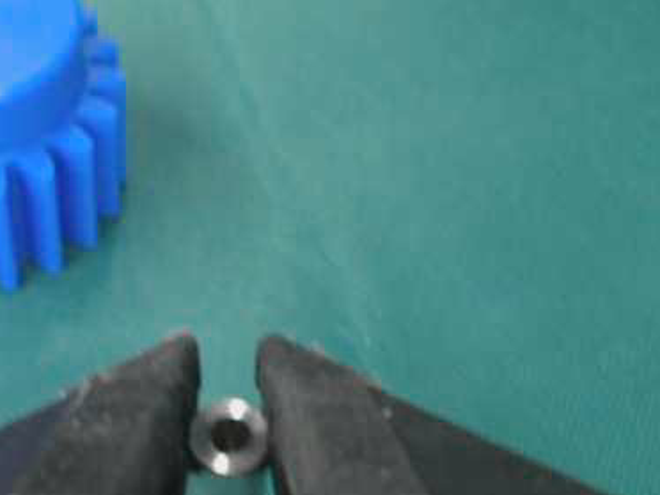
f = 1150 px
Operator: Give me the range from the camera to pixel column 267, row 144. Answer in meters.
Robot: 0.261 meters.
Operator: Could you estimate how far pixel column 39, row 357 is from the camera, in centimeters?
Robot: 21.7 centimeters.
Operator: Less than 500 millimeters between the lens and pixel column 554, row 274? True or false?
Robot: True.
